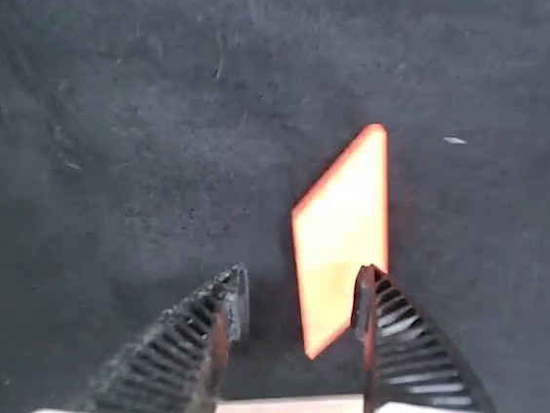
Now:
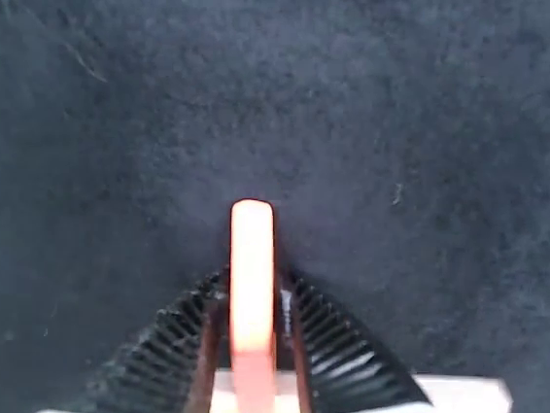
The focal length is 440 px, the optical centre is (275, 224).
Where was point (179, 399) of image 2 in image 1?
on the gripper
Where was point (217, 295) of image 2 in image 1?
on the gripper
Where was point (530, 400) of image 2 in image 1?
hidden
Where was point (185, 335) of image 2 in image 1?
on the gripper
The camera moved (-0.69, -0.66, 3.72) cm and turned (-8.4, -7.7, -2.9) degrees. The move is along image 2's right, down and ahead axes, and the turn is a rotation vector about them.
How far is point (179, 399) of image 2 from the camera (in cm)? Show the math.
Match in image 1: it moves with the camera, so can't triangulate
Depth ≈ 8.5 cm
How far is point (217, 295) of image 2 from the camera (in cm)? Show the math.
Match in image 1: it moves with the camera, so can't triangulate
Depth ≈ 11.7 cm
